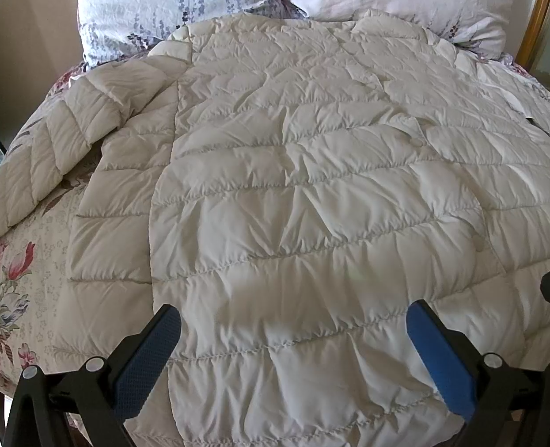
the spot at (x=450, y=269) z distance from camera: 12 cm.
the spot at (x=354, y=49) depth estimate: 30 cm.
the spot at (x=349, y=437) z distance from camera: 9 cm.
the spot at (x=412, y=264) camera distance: 13 cm.
